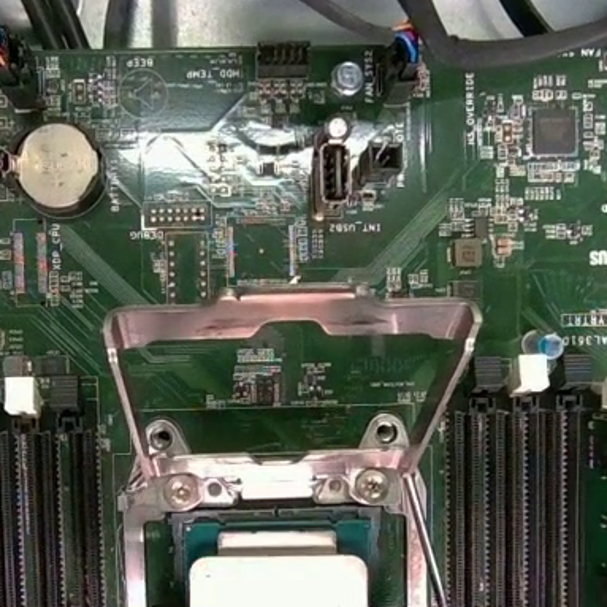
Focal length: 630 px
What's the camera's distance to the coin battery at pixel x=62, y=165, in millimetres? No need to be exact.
Its depth is about 148 mm.

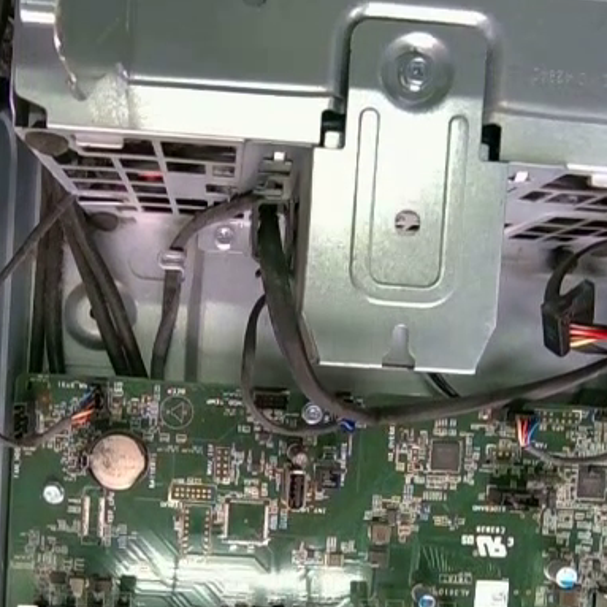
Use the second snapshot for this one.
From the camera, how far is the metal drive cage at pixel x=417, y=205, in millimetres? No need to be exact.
151 mm, roughly.

